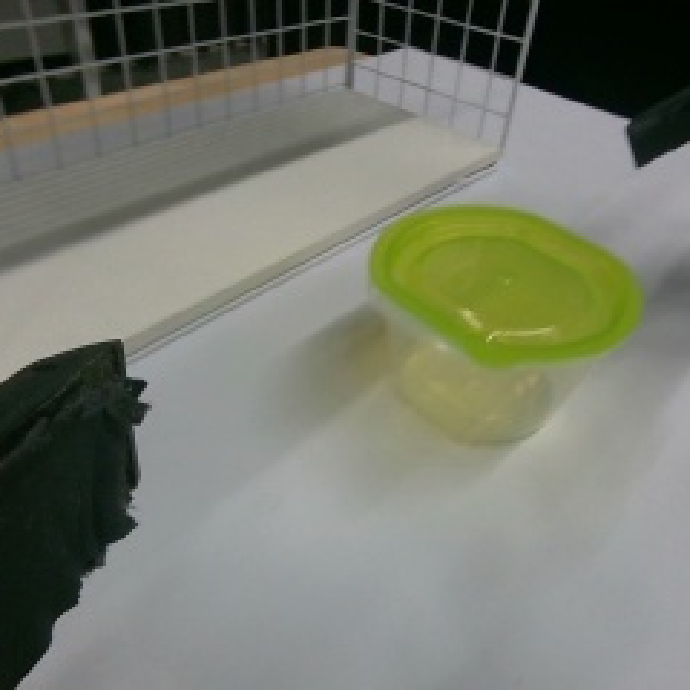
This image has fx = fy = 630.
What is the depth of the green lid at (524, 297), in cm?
24.7
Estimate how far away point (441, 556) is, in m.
0.216
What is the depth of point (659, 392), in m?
0.295
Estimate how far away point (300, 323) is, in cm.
30.5
